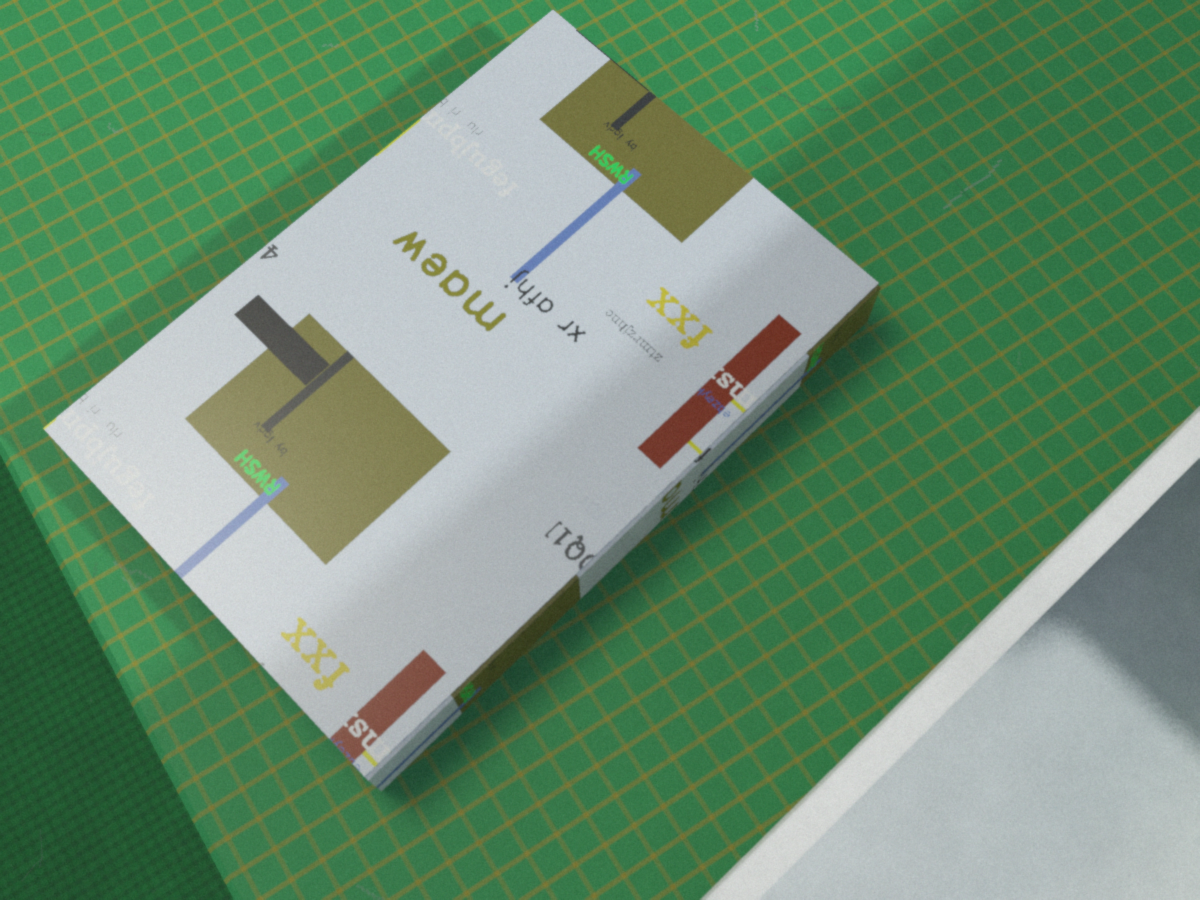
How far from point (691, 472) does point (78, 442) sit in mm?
153

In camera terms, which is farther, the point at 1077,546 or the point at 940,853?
the point at 940,853

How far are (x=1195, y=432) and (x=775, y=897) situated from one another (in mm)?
151

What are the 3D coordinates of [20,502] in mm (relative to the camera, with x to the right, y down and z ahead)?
(-539, 49, 1323)

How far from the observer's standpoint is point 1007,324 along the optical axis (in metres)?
0.388

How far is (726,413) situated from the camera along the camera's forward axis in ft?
1.170

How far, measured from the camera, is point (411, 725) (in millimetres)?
330

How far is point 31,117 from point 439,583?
0.638ft

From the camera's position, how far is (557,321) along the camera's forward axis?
1.200ft

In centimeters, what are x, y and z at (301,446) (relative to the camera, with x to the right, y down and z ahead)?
(-7.4, -0.1, 35.4)

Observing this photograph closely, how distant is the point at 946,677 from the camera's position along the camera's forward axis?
234 millimetres

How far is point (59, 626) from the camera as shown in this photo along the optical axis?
1.282 m

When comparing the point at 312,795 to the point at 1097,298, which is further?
the point at 1097,298

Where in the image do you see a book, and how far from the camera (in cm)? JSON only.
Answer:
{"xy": [464, 388], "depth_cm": 36.0}

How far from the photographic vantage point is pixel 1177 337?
38.7 centimetres

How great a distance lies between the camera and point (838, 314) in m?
0.366

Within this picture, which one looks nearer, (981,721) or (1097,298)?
(981,721)

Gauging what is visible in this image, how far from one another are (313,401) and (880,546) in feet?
0.491
